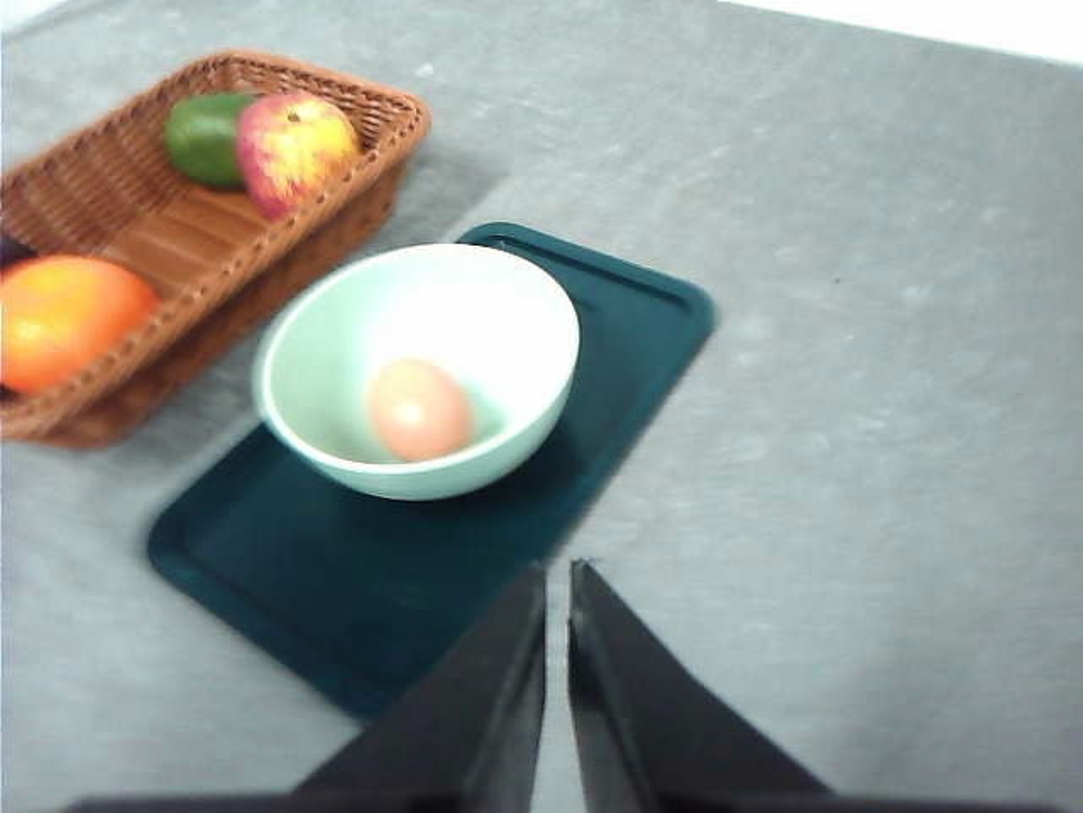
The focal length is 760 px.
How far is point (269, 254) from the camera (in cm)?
37.1
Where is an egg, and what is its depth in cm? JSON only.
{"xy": [418, 407], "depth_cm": 33.5}
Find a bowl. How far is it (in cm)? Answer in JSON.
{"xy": [476, 312], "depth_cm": 36.8}
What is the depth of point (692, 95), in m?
0.554
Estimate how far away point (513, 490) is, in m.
0.342
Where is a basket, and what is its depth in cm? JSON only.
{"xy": [107, 195], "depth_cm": 46.8}
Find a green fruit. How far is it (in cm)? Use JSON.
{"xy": [200, 127], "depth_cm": 45.3}
